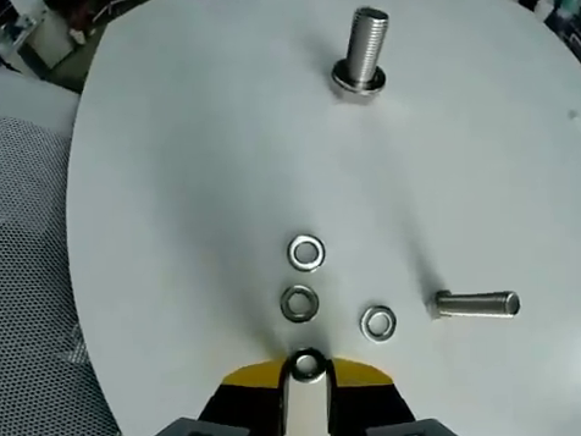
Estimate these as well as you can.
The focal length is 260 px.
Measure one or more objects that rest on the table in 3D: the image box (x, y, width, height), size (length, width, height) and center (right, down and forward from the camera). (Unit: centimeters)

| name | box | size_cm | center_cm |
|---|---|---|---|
| silver metal bolt | [435, 291, 85, 27] | [1.3, 0.8, 6.1] | [7.9, 3.5, 9.0] |

